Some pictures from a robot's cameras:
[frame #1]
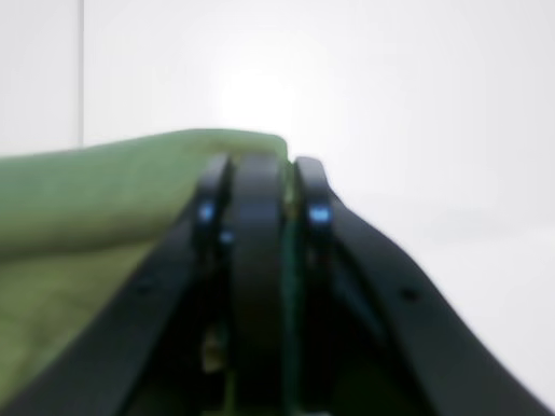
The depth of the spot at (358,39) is 8.6 inches.
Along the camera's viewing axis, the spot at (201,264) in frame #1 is 3.6 inches out.
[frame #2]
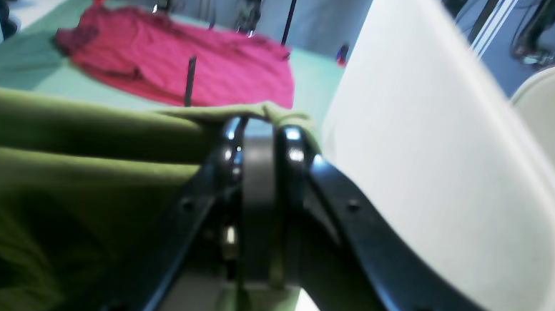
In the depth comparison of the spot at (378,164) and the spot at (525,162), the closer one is the spot at (525,162).
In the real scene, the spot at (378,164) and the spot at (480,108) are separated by 10.0 inches, point to point.
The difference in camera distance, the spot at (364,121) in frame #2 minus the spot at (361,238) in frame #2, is 26.9 inches.
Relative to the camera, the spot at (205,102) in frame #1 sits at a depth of 8.6 inches.
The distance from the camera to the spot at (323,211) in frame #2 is 3.3 inches.
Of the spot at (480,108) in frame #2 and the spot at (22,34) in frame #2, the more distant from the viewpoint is the spot at (22,34) in frame #2.
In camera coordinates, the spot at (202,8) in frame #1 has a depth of 8.6 inches.
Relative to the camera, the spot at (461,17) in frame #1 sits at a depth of 8.6 inches.
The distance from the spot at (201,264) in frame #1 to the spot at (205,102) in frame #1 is 5.3 inches.
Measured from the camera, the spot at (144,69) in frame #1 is 8.5 inches away.
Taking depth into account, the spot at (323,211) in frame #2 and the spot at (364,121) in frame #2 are 27.3 inches apart.
